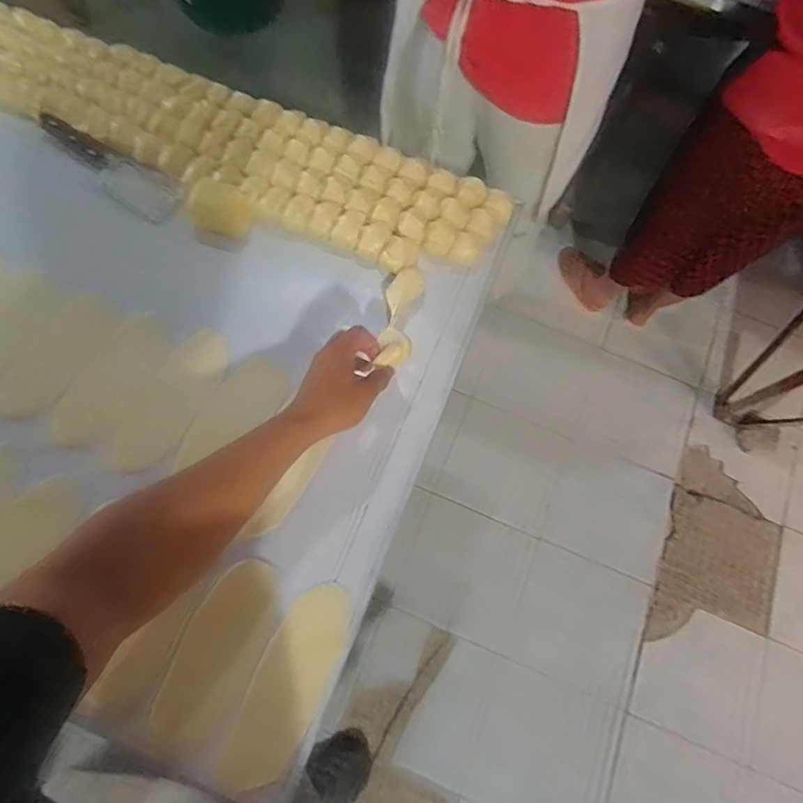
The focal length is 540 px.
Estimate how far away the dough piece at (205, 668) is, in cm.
54.6
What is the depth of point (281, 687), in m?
0.536
